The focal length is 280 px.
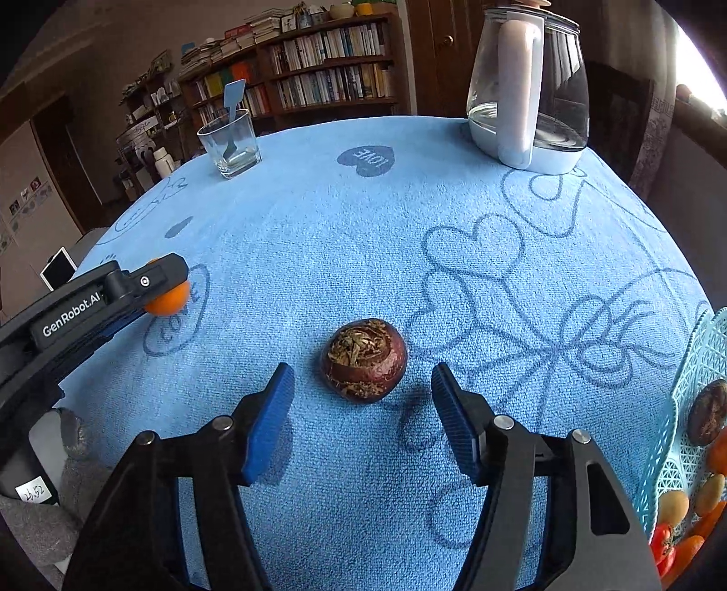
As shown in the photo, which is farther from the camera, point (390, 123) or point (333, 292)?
point (390, 123)

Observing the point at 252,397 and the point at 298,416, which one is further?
the point at 298,416

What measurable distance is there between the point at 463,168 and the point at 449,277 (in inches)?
5.68

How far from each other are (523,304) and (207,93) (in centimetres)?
232.7

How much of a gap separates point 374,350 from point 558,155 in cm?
27.2

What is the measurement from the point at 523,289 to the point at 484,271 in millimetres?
27

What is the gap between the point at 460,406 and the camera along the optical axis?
0.08m

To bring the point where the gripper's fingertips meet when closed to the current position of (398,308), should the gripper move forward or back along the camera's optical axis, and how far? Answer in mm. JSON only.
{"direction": "forward", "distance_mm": 23}

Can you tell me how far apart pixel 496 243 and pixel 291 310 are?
13.9 cm

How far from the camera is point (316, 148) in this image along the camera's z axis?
0.31 meters

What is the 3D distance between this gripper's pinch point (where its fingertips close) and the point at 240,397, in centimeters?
6.8

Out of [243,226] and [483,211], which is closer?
[483,211]

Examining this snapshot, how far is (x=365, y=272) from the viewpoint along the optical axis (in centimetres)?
17.1

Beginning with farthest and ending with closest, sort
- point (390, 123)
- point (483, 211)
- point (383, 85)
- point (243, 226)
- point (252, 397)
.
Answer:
point (383, 85) > point (390, 123) > point (243, 226) > point (483, 211) > point (252, 397)

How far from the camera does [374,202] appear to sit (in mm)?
214

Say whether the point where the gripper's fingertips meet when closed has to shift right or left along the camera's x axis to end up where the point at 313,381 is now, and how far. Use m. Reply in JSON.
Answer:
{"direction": "left", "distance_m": 0.025}

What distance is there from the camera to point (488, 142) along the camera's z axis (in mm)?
240

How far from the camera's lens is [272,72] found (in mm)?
1226

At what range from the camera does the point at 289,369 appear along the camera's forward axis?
11.6 cm

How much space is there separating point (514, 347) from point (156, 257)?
0.991ft

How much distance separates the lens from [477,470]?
63mm

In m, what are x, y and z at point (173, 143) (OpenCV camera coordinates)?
(-1.367, -1.122, 1.467)

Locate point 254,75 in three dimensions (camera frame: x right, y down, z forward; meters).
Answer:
(-0.679, -1.416, 1.266)

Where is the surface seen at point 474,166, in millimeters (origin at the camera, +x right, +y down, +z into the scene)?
(111, -129, 237)

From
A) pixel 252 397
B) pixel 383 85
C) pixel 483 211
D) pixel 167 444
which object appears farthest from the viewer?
pixel 383 85

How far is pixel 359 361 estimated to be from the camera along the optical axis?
0.383 feet

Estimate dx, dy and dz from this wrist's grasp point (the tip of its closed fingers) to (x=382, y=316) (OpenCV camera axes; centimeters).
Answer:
(1.1, -2.6, 2.2)
